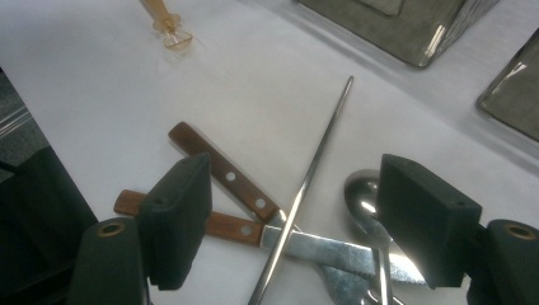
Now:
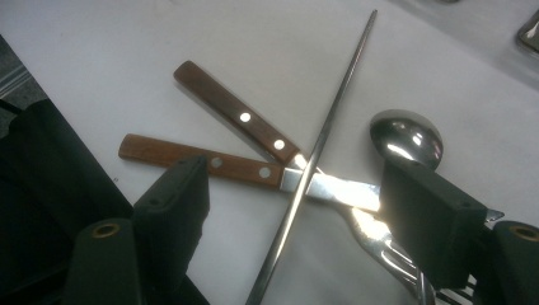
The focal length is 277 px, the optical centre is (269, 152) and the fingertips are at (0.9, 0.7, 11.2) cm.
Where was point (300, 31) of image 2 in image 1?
[285, 93]
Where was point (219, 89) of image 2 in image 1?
[208, 149]
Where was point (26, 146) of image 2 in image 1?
[28, 190]
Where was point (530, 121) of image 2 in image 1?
[491, 182]
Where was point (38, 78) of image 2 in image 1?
[43, 127]
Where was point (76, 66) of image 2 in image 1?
[80, 121]
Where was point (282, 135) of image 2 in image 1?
[264, 193]
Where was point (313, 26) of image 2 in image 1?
[296, 89]
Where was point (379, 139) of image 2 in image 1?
[353, 197]
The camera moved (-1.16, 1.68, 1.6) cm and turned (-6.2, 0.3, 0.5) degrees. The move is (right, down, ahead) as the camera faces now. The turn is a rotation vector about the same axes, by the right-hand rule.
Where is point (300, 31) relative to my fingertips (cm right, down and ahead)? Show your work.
Same point in image 1: (285, 93)
Lens distortion: small
With the camera's turn undone = (285, 93) rotated by (6.2, -0.3, -0.5) degrees = (283, 61)
Disparity in y = 61 - 31 = 30 px
Pixels from centre = 61 - 152 = -91 px
Depth = (focal length * move down - pixels from centre * move ahead) / disparity = (277 * 1.68 - (-91) * 1.6) / 30 = (465.36 - (-145.6)) / 30 = 610.96 / 30 = 20.4 cm
Right of the camera = (x - centre x) * depth / focal length = (300 - 269) * 20.4 / 277 = 2.3 cm
Down from the camera = (y - centre y) * depth / focal length = (31 - 152) * 20.4 / 277 = -8.9 cm
From the fingertips = (right, down, depth) - fingertips = (2.3, -8.9, 20.4) - (0.9, 0.7, 11.2) = (1.4, -9.6, 9.2) cm
Between the fingers? no
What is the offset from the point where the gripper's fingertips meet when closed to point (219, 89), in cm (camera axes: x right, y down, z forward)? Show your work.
Same point in image 1: (208, 149)
Lens distortion: small
With the camera's turn undone = (208, 149) rotated by (6.2, -0.3, -0.5) degrees = (206, 119)
Disparity in y = 119 - 89 = 30 px
Pixels from centre = 119 - 152 = -33 px
Depth = (focal length * move down - pixels from centre * move ahead) / disparity = (277 * 1.68 - (-33) * 1.6) / 30 = (465.36 - (-52.8)) / 30 = 518.16 / 30 = 17.3 cm
Right of the camera = (x - centre x) * depth / focal length = (219 - 269) * 17.3 / 277 = -3.1 cm
Down from the camera = (y - centre y) * depth / focal length = (89 - 152) * 17.3 / 277 = -3.9 cm
From the fingertips = (right, down, depth) - fingertips = (-3.1, -3.9, 17.3) - (0.9, 0.7, 11.2) = (-4.0, -4.6, 6.1) cm
Between the fingers? no
